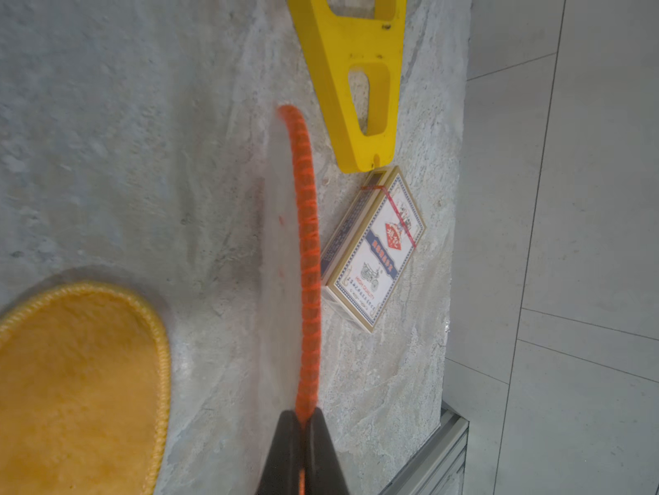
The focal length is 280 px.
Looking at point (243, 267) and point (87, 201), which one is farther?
point (243, 267)

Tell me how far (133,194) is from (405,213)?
16.4 centimetres

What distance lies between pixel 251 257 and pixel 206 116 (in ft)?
0.213

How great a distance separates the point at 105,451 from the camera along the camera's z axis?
0.338 ft

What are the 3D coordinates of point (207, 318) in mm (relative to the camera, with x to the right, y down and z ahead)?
(-61, 33, 130)

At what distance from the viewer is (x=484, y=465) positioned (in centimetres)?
39.9

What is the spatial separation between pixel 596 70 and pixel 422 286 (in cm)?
20.8

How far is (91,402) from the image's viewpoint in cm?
9.8

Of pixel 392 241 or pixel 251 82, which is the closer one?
pixel 251 82

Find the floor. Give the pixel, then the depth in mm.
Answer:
(86, 128), 92 mm

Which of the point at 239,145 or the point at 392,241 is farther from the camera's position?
the point at 392,241

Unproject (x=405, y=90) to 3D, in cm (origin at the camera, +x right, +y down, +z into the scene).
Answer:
(5.3, -10.5, 21.5)

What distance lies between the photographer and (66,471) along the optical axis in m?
0.094

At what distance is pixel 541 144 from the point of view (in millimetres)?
286

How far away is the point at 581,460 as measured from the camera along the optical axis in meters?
0.319

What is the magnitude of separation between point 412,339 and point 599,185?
0.197m

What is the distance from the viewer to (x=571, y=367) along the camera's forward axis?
308 millimetres

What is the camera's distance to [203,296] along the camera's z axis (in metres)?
0.128

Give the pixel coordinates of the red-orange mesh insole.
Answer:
[307, 257]
